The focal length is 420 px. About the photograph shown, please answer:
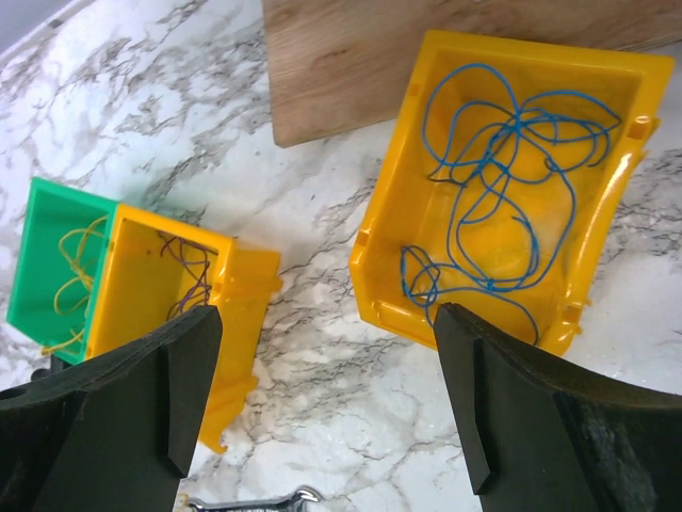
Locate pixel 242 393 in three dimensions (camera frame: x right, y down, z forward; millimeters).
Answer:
(-84, 111, 345)

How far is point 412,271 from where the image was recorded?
29.8 cm

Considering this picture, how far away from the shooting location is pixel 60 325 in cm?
42.2

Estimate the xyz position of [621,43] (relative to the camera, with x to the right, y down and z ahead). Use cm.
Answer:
(16.8, -13.0, 25.0)

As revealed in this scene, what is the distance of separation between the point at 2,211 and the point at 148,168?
0.275 meters

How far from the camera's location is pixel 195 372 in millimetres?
122

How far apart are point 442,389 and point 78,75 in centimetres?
53.1

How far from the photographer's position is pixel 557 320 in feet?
0.654

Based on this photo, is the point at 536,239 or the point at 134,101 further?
the point at 134,101

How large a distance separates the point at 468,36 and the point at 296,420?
30.1 cm

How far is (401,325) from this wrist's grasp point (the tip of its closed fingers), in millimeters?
136

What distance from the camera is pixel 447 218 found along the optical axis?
11.68 inches

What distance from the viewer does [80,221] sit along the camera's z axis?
41.3 cm

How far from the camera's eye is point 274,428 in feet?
1.166

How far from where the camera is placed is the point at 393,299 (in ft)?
0.909

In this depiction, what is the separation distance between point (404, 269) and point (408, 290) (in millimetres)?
22

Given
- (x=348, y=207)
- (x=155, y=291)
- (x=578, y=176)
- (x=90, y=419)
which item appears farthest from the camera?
(x=155, y=291)

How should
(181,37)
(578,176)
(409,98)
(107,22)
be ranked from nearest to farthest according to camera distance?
(409,98)
(578,176)
(181,37)
(107,22)

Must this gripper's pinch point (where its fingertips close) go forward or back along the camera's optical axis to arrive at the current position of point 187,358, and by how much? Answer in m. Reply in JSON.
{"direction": "back", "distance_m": 0.033}

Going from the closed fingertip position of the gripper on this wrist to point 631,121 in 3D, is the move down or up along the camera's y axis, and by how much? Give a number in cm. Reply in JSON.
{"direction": "up", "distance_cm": 8.2}

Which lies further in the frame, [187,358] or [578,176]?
[578,176]

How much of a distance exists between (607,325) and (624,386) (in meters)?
0.214

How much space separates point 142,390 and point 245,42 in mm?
376

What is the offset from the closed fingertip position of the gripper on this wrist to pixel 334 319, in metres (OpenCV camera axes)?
(-0.002, 0.029, 0.186)

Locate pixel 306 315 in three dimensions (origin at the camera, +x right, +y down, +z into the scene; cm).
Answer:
(-3.1, 4.7, 34.6)

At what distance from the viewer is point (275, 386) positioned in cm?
35.6
